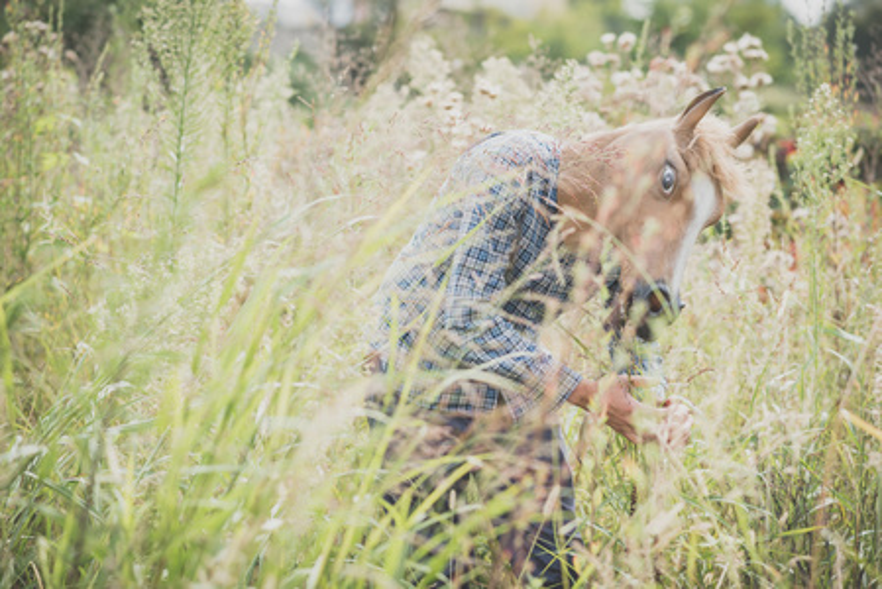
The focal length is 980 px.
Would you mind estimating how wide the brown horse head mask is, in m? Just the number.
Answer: 0.24
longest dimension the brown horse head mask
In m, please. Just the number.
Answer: 0.40
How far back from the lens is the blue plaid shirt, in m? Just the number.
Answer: 1.40
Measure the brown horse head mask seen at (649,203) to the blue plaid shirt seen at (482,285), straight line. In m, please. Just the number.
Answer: 0.31
